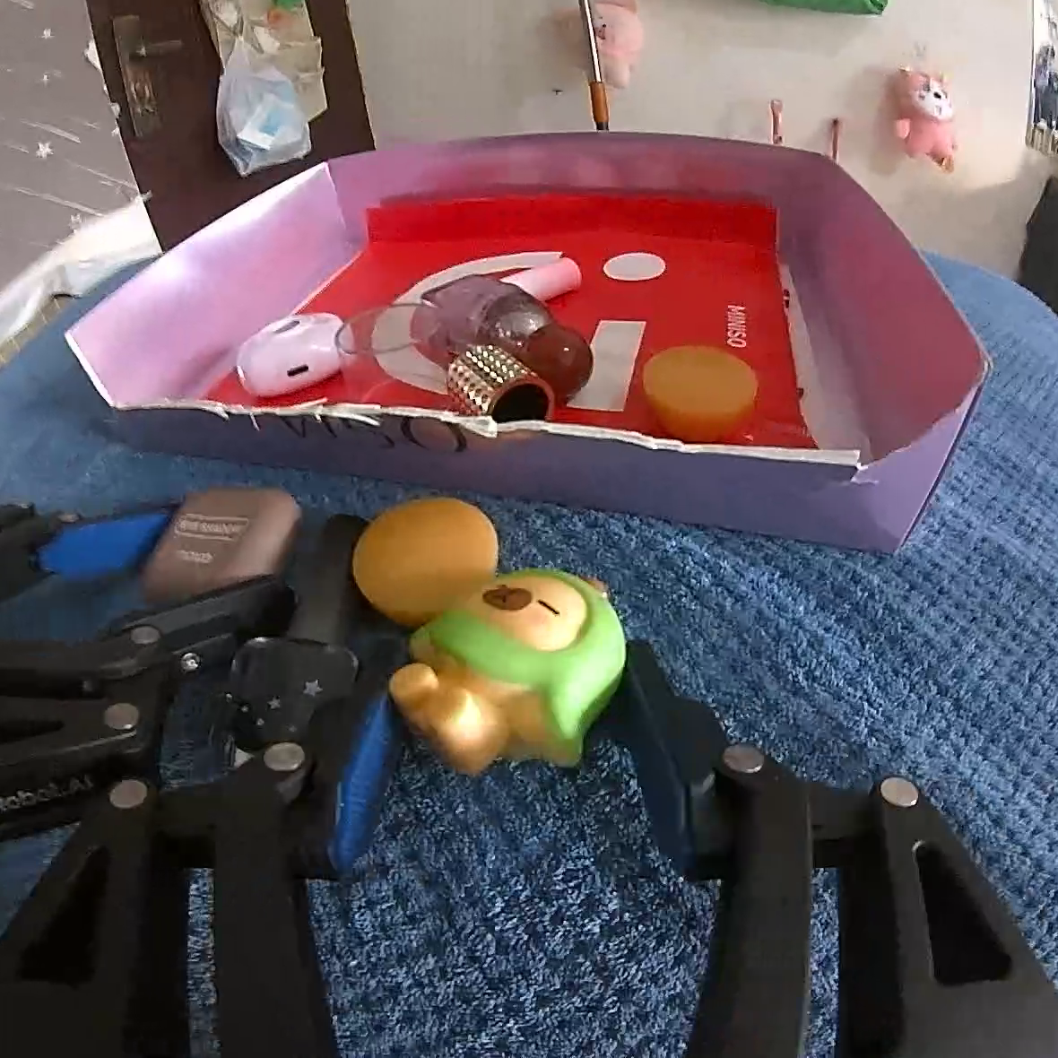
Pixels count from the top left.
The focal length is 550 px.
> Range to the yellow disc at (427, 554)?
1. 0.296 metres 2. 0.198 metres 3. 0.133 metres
3
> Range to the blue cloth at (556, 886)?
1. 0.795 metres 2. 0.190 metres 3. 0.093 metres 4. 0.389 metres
3
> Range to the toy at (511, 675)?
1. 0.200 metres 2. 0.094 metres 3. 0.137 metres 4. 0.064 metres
2
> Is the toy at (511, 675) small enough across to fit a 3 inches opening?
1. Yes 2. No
1
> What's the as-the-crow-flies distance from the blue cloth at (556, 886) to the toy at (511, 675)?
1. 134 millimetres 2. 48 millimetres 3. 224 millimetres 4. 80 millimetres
2
